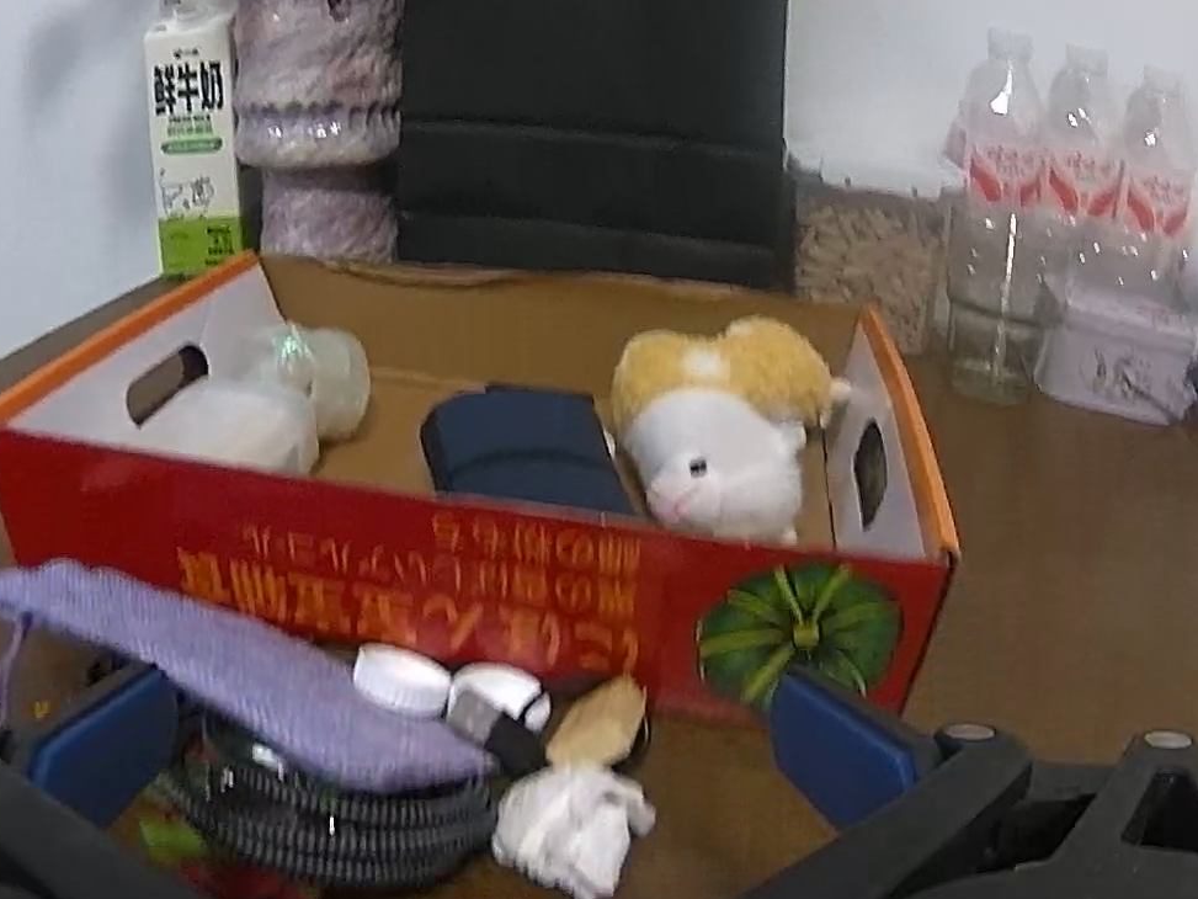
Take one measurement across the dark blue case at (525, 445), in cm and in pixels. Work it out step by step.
Actual size ≈ 7.6 cm
Edges: (419, 433), (611, 456)
Size in the image = √((611 − 419)² + (456 − 433)²) = 193 px
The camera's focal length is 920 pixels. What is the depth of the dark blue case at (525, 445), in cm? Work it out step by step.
Distance = focal length × actual size ÷ size in the image = 920 × 7.6 ÷ 193 = 36.2 cm
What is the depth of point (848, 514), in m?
0.348
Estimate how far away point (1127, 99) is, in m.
0.500
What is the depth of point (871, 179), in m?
0.506
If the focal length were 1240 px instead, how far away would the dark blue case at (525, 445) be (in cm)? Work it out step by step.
Distance = focal length × actual size ÷ size in the image = 1240 × 7.6 ÷ 193 = 48.8 cm
